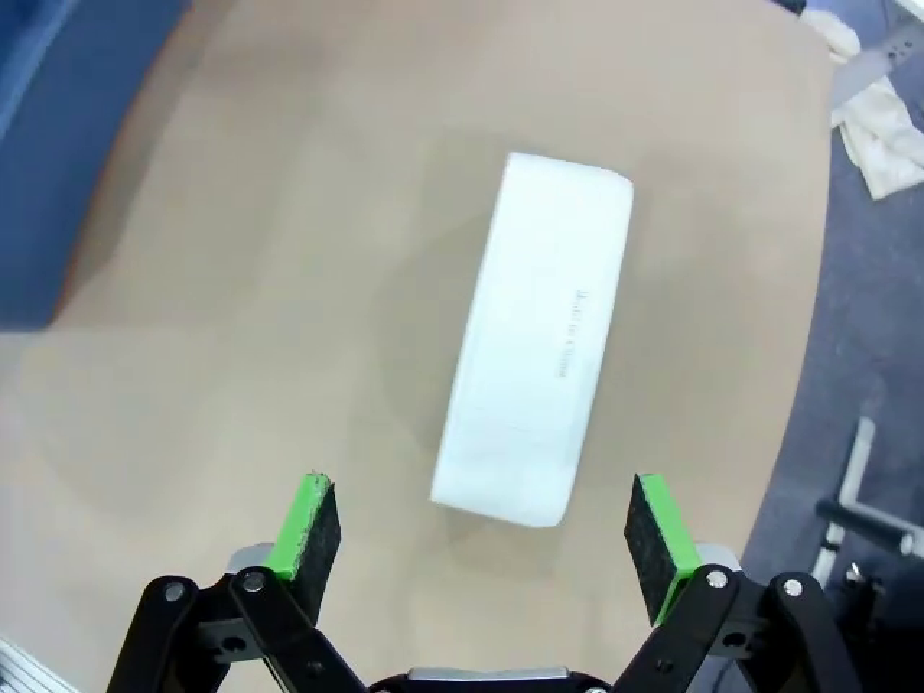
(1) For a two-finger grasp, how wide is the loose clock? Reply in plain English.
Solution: A gripper closing on the loose clock needs an opening of about 48 mm.
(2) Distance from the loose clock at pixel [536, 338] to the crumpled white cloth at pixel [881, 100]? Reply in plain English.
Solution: A string stretched from the crumpled white cloth to the loose clock would measure 1581 mm.
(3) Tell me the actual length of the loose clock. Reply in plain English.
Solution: Measured along its longest side, the loose clock is about 132 mm.
